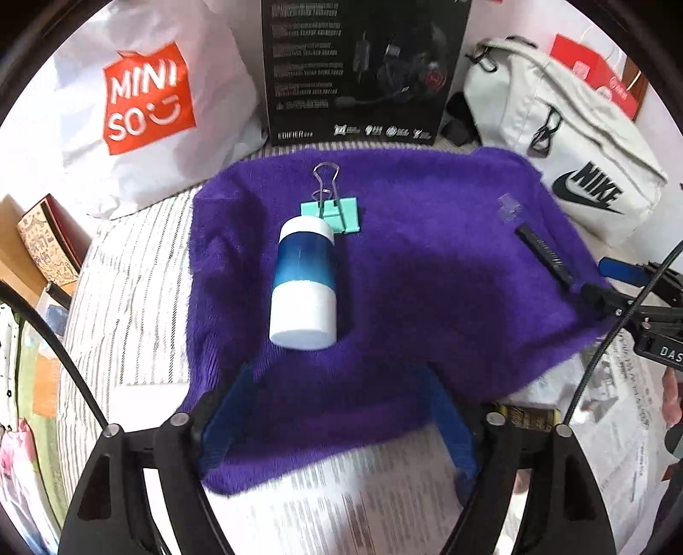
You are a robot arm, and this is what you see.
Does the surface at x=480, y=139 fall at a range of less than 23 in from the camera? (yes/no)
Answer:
yes
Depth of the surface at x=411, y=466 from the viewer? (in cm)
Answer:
~12.5 cm
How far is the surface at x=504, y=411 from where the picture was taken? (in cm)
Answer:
~12.9 cm
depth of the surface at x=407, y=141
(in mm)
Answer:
~283 mm
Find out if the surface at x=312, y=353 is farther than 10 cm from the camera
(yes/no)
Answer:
yes
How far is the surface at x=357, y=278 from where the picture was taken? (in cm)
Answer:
~17.7 cm
